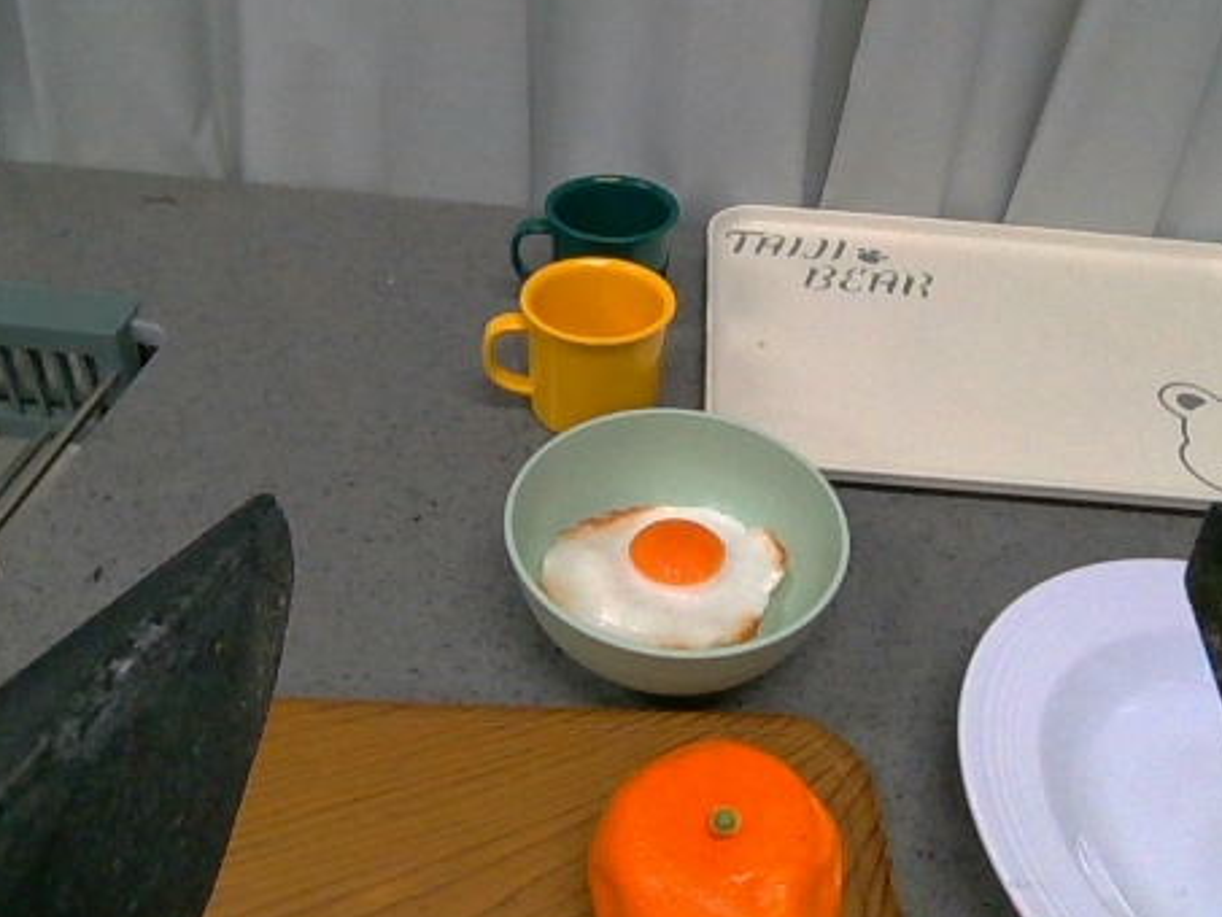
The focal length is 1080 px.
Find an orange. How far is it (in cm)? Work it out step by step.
Location: (716, 859)
Edges: (592, 854), (842, 854)
Span in the image = 842 − 592 = 250 px
Real span ≈ 7.2 cm
Distance = focal length × real span ÷ span in the image = 1080 × 7.2 ÷ 250 = 31.1 cm
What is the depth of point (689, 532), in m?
0.459
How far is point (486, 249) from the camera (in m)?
0.710
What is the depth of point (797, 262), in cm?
70.1
